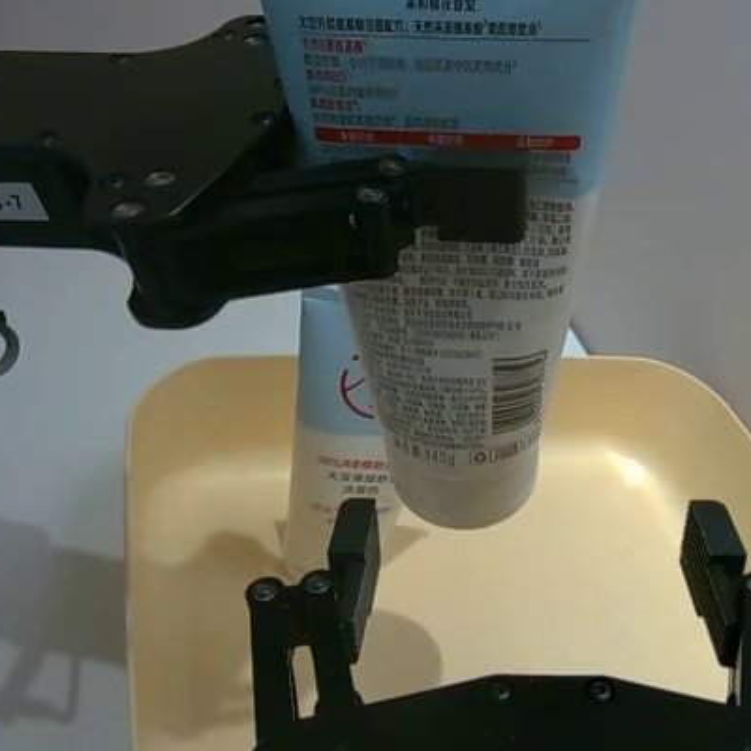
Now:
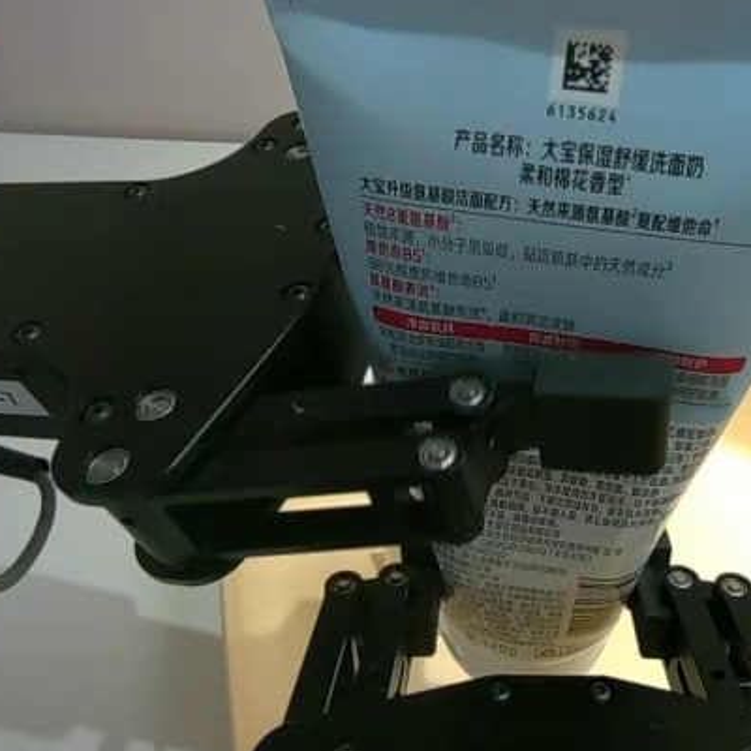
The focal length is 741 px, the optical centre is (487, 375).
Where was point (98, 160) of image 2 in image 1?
hidden
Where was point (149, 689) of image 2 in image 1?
[69, 609]
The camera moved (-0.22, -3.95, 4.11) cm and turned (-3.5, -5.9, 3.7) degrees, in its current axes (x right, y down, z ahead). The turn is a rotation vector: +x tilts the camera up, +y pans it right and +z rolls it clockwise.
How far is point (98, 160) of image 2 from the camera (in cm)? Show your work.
In image 1: hidden, so can't triangulate
Depth by eye ≈ 58.5 cm
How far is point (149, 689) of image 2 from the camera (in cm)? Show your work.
In image 1: (69, 609)
Lens distortion: small
With the camera's turn undone = (69, 609) rotated by (3.5, 5.9, -3.7) degrees = (184, 572)
Shift in y = 572 − 689 = -117 px
Pixels from centre = 572 − 375 = 197 px
Depth = (focal length × move down − pixels from centre × move ahead) ÷ shift = (741 × (-3.95) − 197 × 4.11) ÷ (-117) = (-2926.95 − 809.67) ÷ (-117) = -3736.62 ÷ (-117) = 31.9 cm
